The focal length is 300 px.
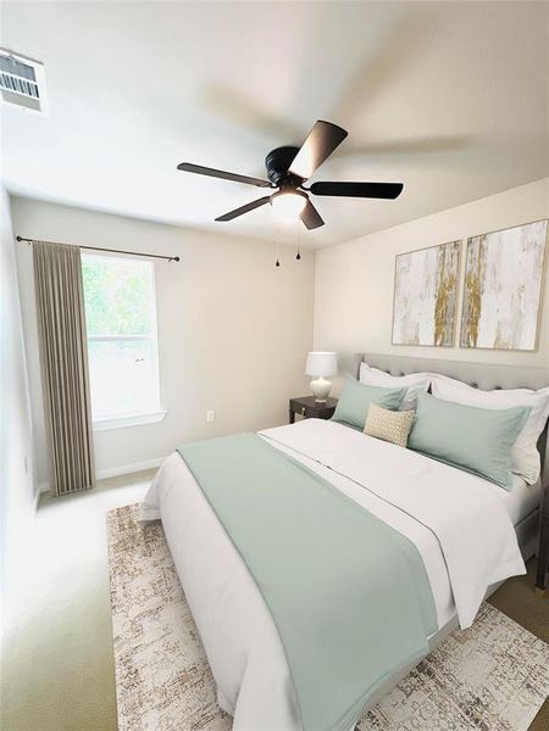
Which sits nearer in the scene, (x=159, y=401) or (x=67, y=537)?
(x=67, y=537)

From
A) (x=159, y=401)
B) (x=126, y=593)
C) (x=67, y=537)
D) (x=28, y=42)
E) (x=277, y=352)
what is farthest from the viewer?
(x=277, y=352)

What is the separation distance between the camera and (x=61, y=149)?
68.3 inches

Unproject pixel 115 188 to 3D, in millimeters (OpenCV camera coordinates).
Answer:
(-1179, -1314, 2221)

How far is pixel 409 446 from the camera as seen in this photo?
2193 mm

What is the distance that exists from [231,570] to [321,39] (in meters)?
2.00

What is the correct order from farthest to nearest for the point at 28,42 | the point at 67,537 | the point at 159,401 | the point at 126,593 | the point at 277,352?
the point at 277,352 → the point at 159,401 → the point at 67,537 → the point at 126,593 → the point at 28,42

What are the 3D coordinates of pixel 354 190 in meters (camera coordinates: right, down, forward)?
(0.42, -0.93, 1.59)

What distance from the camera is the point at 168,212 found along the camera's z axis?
106 inches

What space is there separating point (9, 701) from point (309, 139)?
101 inches

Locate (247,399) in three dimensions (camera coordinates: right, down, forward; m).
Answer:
(-0.34, 0.42, 3.73)

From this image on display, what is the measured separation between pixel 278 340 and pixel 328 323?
69 centimetres

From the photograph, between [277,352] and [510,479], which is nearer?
[510,479]

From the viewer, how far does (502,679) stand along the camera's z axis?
1313 mm

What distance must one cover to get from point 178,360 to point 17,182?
1.85m

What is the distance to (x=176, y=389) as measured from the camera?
10.7 ft

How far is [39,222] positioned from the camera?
2498mm

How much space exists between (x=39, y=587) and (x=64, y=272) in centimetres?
227

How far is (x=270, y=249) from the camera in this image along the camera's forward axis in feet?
11.9

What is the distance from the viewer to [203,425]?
348cm

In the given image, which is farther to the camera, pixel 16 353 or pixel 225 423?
pixel 225 423

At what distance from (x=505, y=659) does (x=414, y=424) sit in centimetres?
125

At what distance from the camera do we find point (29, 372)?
2.55 meters
